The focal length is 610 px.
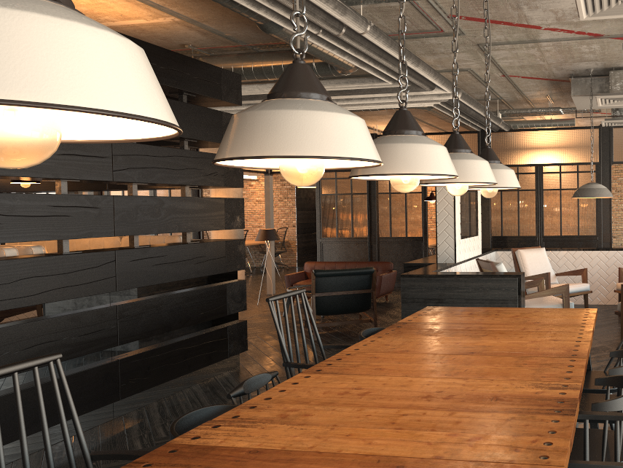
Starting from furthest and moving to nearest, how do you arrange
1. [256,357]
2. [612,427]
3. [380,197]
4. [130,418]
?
[380,197], [256,357], [130,418], [612,427]

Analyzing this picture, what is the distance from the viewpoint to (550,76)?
7094 millimetres

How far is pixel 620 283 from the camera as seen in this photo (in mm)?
7090

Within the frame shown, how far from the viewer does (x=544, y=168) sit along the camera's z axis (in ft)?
33.2

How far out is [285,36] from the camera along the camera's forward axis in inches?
189

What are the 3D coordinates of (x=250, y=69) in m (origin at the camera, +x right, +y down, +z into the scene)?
(-0.55, -1.59, 6.35)

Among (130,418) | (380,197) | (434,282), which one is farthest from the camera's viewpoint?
(380,197)

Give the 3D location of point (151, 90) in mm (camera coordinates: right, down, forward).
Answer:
(-178, -171, 813)

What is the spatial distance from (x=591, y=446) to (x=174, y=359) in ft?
12.5

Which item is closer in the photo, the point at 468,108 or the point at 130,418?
the point at 130,418

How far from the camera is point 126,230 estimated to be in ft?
16.4

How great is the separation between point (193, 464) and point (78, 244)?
499 centimetres

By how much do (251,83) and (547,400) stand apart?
699 centimetres

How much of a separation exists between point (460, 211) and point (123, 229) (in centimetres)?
359

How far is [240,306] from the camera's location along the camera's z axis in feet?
20.3

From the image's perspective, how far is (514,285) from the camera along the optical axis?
538 centimetres

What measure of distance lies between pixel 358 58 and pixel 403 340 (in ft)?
9.54

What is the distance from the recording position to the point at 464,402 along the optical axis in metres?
2.02

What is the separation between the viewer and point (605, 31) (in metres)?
5.12

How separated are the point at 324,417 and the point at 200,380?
3905 mm

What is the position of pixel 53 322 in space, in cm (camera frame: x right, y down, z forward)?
(-152, 55, 451)

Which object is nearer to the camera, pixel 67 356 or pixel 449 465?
pixel 449 465

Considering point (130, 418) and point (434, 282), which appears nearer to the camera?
point (130, 418)
